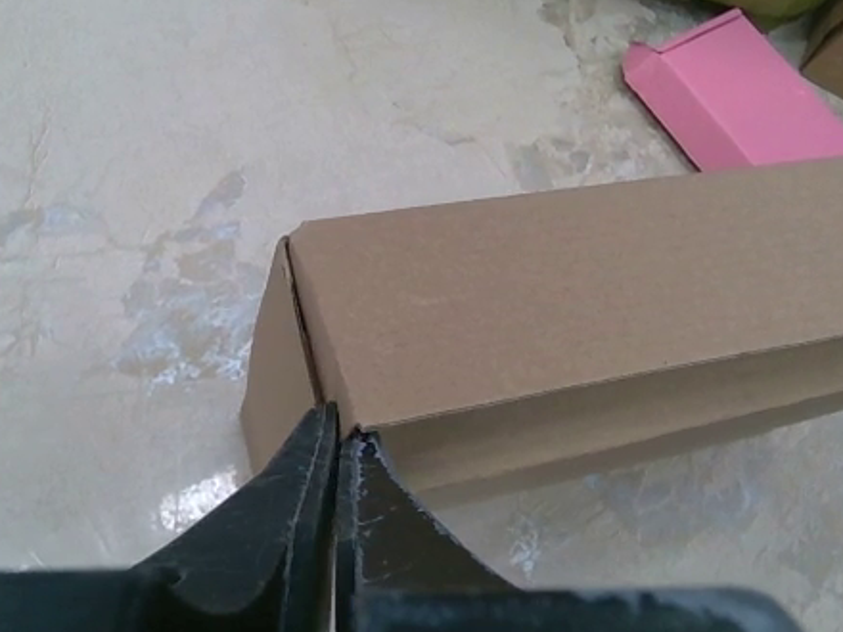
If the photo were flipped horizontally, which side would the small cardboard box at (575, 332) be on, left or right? left
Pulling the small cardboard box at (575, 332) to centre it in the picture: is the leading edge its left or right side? left
